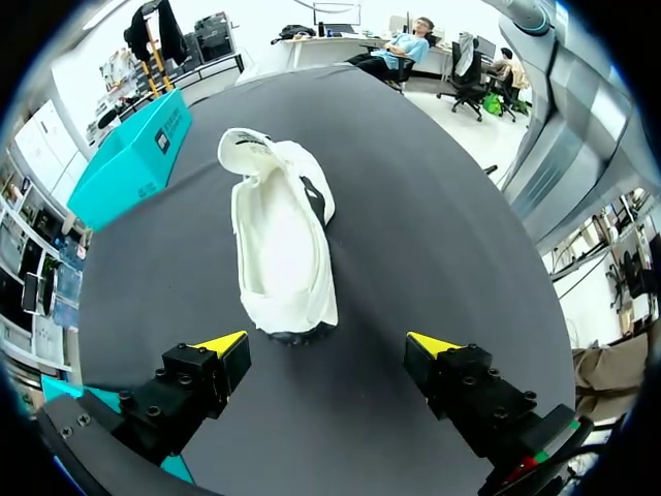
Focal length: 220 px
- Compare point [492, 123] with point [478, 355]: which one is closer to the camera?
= point [478, 355]
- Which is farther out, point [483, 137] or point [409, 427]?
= point [483, 137]
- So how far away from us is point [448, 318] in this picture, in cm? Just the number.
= 23.0
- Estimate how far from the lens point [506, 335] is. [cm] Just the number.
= 21.0
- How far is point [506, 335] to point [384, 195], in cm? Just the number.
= 27.8
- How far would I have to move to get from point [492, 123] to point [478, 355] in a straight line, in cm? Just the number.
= 337.3
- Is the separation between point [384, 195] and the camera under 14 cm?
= no
